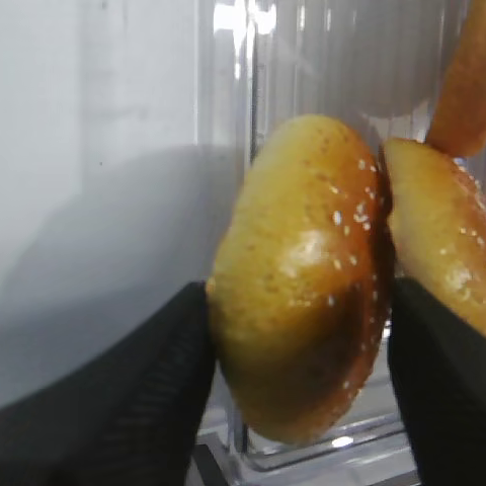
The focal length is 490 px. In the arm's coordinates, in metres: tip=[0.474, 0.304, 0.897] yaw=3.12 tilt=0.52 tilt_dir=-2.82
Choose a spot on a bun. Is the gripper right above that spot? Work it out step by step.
Bun: pixel (300, 293)
Going straight down, the gripper lands at: (302, 334)
Error right in the image ~ -0.006 m
Error up in the image ~ 0.015 m
Image right, in the arm's axes = (cos(yaw), sin(yaw)) = (cos(3.12), sin(3.12)) = (-1.000, 0.022)
Image up, in the arm's axes = (-sin(yaw), cos(yaw)) = (-0.022, -1.000)
Move = error right * image right + error up * image up = -0.006 * (-1.000, 0.022) + 0.015 * (-0.022, -1.000) = (0.006, -0.015) m
Goal = tip + move = (0.474, 0.304) + (0.006, -0.015) = (0.480, 0.289) m
Length of the move = sqrt(0.006**2 + (-0.015)**2) = 0.016 m
Lined up (within 0.02 m)? 0.016 < 0.02, so yes
